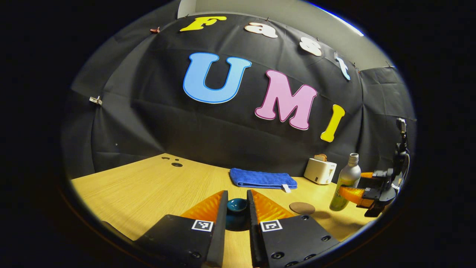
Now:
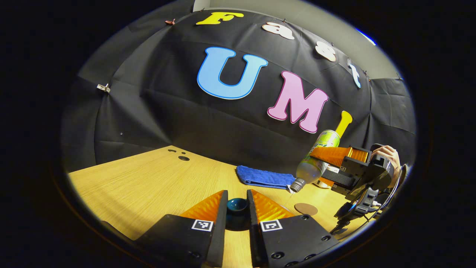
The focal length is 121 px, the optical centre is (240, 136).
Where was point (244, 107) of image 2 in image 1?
[231, 109]
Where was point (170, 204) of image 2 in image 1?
[161, 207]
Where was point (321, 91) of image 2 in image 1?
[308, 87]
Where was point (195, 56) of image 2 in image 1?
[180, 63]
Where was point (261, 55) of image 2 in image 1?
[244, 56]
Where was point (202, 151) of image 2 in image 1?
[195, 157]
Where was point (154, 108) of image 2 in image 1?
[145, 117]
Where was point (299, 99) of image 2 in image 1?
[287, 97]
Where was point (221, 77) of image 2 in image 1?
[206, 82]
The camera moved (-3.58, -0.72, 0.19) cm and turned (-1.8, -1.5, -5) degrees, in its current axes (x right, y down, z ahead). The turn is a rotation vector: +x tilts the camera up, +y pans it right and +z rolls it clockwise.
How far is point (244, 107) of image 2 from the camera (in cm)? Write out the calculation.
Match in image 1: (231, 109)
Lens distortion: too large to triangulate
Depth by eye ≈ 61.2 cm
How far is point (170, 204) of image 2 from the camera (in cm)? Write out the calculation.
Match in image 1: (161, 207)
Lens distortion: too large to triangulate
Depth by eye ≈ 18.4 cm
